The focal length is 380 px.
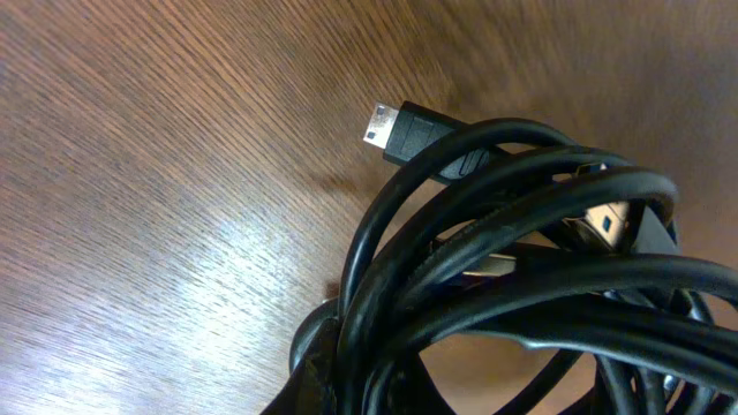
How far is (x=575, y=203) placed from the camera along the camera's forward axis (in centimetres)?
7.1

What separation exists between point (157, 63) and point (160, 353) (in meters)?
0.135

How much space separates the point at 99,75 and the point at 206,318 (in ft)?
0.361

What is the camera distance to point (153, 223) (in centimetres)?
13.9

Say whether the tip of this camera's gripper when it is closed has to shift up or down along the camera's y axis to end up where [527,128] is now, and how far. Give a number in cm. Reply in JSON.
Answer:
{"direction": "up", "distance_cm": 5.4}

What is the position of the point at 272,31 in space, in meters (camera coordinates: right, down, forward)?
(-0.030, -0.054, 0.113)

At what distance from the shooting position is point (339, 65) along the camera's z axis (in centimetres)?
12.4

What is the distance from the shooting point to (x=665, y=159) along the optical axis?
7.44 inches

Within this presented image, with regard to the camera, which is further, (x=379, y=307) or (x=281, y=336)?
(x=281, y=336)

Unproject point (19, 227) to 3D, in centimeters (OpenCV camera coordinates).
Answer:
(-12.1, 0.7, 12.7)

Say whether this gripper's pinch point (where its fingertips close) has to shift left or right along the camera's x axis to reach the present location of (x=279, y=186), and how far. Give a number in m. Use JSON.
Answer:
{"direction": "left", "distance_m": 0.034}

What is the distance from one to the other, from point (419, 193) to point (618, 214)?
0.087m

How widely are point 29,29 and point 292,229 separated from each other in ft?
0.326

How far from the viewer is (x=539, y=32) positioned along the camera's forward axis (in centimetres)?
13.5

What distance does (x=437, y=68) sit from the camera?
13.3 cm

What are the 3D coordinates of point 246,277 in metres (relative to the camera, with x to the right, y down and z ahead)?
(-0.054, 0.030, 0.164)

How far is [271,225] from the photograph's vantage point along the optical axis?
0.499 ft

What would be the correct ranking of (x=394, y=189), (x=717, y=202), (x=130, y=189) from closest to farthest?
1. (x=394, y=189)
2. (x=130, y=189)
3. (x=717, y=202)

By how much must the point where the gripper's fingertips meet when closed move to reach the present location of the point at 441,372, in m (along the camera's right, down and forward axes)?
(0.048, 0.076, 0.154)

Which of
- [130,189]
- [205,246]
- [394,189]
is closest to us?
[394,189]

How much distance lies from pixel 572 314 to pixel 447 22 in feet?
0.325

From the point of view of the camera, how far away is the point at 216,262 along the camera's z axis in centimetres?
15.6

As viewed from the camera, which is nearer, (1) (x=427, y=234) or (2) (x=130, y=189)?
(1) (x=427, y=234)

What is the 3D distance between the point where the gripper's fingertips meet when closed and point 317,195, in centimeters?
7.0

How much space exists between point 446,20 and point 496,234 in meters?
0.087

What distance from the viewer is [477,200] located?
81 mm

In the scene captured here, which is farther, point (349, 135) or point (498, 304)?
point (349, 135)
